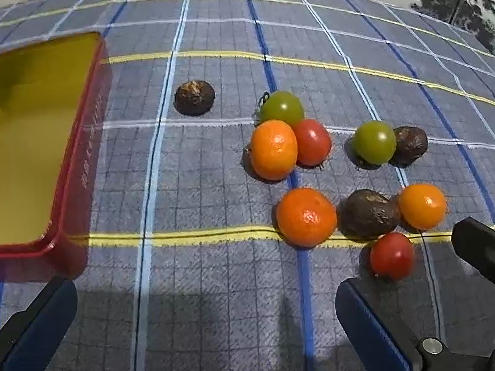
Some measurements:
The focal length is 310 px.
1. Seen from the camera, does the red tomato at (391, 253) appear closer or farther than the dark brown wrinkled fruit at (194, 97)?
closer
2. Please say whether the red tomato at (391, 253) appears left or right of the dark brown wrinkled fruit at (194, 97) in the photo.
right
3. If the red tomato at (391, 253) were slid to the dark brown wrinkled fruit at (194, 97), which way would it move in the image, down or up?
up
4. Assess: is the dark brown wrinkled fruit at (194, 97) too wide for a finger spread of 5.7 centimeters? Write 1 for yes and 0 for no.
0
